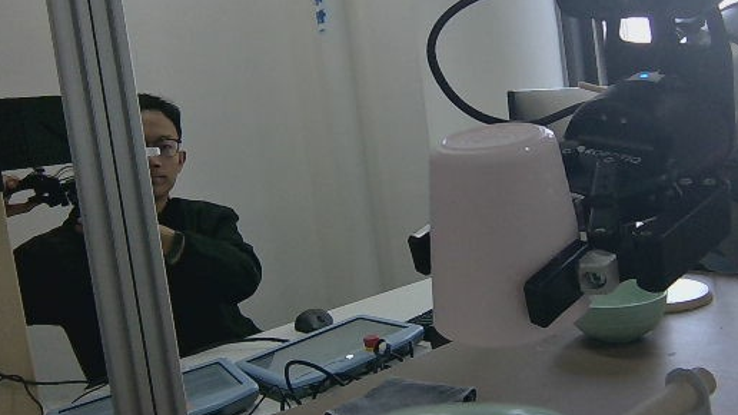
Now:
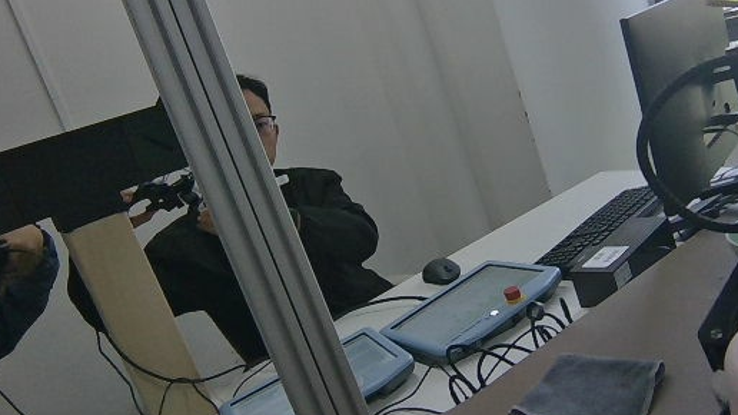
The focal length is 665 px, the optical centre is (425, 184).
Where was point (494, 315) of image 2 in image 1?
[349, 358]
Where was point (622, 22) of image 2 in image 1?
[509, 93]
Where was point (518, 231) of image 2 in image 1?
[399, 295]
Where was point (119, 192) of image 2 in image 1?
[1, 173]
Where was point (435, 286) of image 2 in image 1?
[303, 334]
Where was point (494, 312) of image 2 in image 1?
[349, 356]
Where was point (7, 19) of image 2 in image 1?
out of view
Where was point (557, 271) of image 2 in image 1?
[420, 328]
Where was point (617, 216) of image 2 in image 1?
hidden
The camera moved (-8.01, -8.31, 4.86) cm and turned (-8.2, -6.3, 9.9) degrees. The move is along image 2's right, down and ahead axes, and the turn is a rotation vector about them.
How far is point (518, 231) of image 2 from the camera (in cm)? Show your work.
Match in image 1: (399, 295)
Lens distortion: small
With the camera's turn undone = (399, 295) rotated by (8.2, 6.3, -9.9) degrees = (483, 196)
Disparity in x = 483 − 518 = -35 px
Pixels from centre = 483 − 425 = 58 px
Depth = (focal length × move right − pixels from centre × move ahead) ÷ disparity = (665 × (-8.01) − 58 × 4.86) ÷ (-35) = (-5326.65 − 281.88) ÷ (-35) = -5608.53 ÷ (-35) = 160.2 cm
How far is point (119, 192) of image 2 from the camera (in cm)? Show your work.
Match in image 1: (1, 173)
Lens distortion: small
With the camera's turn undone = (1, 173) rotated by (8.2, 6.3, -9.9) degrees = (92, 144)
Disparity in y = 144 − 192 = -48 px
Pixels from centre = 144 − 184 = -40 px
Depth = (focal length × move down − pixels from centre × move ahead) ÷ disparity = (665 × (-8.31) − (-40) × 4.86) ÷ (-48) = (-5526.15 − (-194.4)) ÷ (-48) = -5331.75 ÷ (-48) = 111.1 cm
